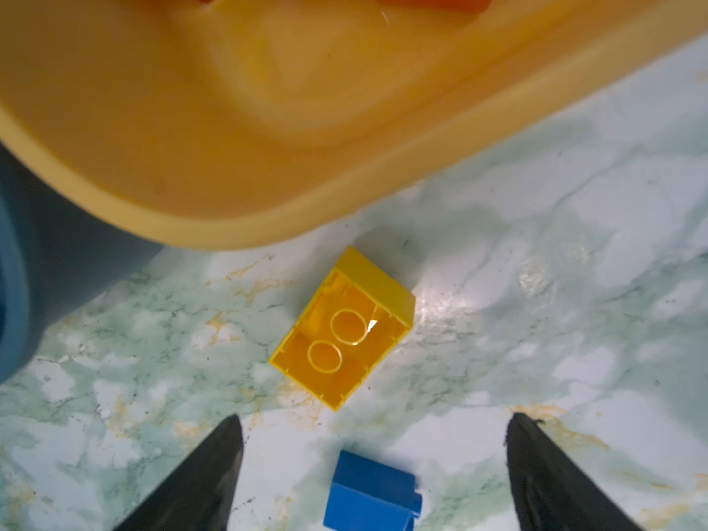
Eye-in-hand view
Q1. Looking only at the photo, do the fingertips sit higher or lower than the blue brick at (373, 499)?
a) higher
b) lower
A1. a

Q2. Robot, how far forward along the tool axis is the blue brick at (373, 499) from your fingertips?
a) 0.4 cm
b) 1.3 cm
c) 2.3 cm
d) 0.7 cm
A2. c

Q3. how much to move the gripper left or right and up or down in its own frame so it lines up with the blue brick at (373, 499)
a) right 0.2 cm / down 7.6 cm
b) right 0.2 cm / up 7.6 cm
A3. a

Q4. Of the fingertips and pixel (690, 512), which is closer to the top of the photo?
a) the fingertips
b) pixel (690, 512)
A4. a

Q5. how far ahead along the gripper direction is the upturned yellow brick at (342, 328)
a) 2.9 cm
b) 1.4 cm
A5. a

